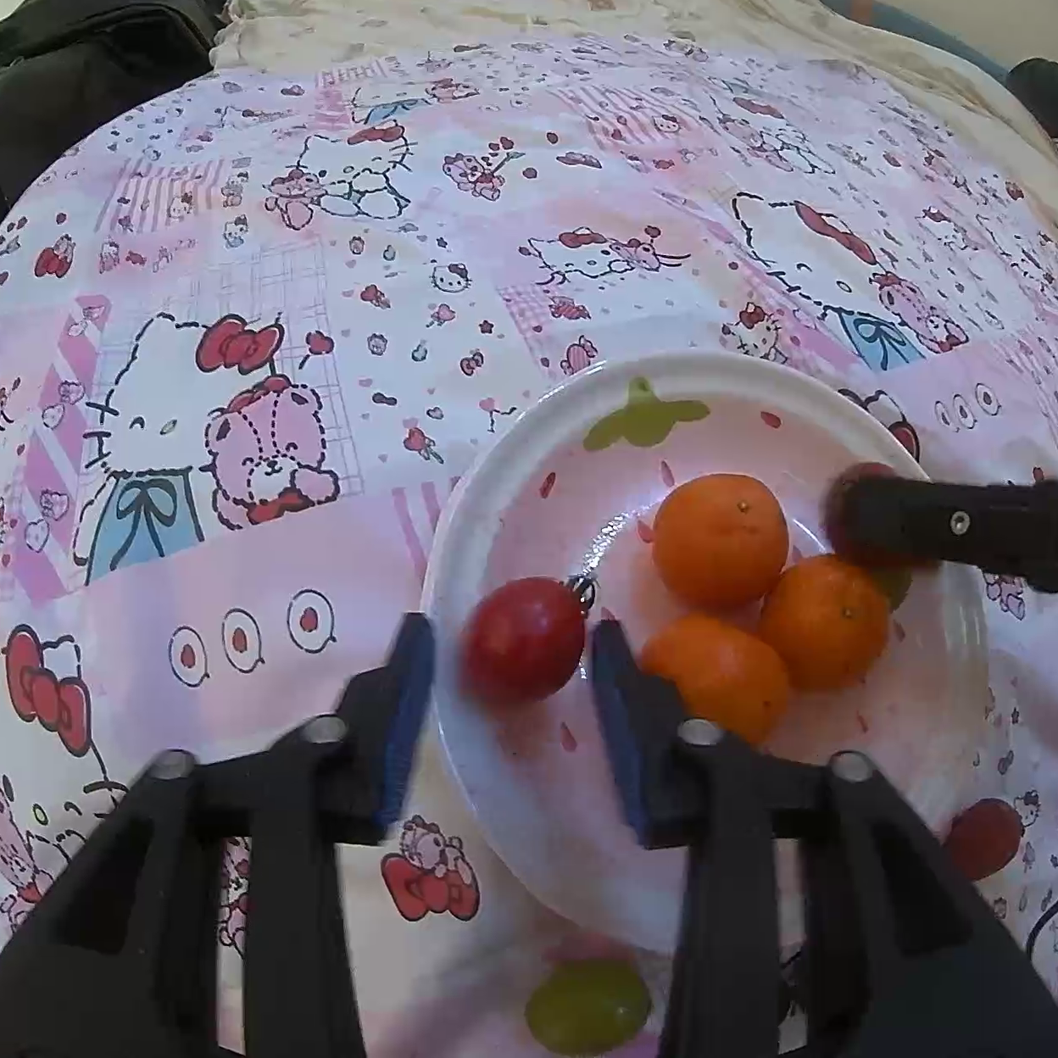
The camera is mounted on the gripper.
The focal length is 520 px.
in this photo, which way does the white plate at (498, 482) have to slide to end up at the Hello Kitty cloth at (253, 381): right or left?
[A] right
[B] left

[B] left

As the camera sees it, how much left or right, up or down, and forward or back does the Hello Kitty cloth at (253, 381) need to travel to get to the red cherry tomato at (526, 639)?
[A] left by 0.099 meters; down by 0.073 meters; back by 0.071 meters
[B] left by 0.099 meters; up by 0.073 meters; back by 0.071 meters
[C] right by 0.099 meters; up by 0.073 meters; back by 0.071 meters
[D] right by 0.099 meters; down by 0.073 meters; back by 0.071 meters

[D] right by 0.099 meters; down by 0.073 meters; back by 0.071 meters

Please say whether the red cherry tomato at (526, 639) is narrow enough for gripper fingers that open to 0.06 meters.
[A] Yes
[B] No

[A] Yes

